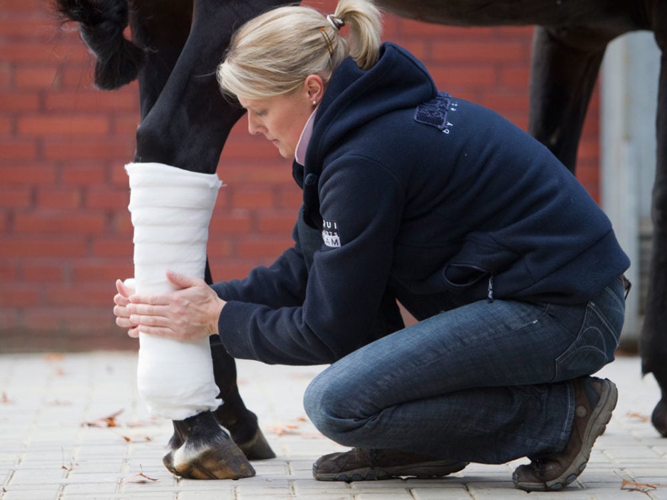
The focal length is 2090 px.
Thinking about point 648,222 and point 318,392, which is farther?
point 648,222

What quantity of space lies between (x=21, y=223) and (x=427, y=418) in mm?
6546

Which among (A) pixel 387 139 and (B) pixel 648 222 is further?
(B) pixel 648 222

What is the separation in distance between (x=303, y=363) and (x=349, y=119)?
708mm

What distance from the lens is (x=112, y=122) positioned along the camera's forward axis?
11000 millimetres

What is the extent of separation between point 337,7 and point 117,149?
6339mm

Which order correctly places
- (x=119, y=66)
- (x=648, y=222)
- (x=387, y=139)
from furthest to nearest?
(x=648, y=222) > (x=119, y=66) > (x=387, y=139)

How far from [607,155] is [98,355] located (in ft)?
9.49

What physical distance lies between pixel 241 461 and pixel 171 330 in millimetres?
431

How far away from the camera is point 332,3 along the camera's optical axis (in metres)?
10.2

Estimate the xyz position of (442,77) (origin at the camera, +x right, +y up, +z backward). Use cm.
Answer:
(58, 91, -1107)

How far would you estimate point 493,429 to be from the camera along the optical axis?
15.8 ft

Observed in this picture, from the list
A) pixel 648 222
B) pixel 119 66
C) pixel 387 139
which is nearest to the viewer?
pixel 387 139

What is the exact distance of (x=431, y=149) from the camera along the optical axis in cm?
454

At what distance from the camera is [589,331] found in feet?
15.5

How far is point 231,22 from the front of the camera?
16.2 feet

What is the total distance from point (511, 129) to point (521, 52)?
631 cm

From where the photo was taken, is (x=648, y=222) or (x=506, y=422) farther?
(x=648, y=222)

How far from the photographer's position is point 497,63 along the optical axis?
1112 centimetres

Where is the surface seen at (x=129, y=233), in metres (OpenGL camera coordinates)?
(-1.07, 0.09, -10.98)

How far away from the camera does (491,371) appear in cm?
469

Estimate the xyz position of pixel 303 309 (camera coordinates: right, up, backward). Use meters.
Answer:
(-0.07, -0.13, -4.57)

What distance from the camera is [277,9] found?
15.5 feet
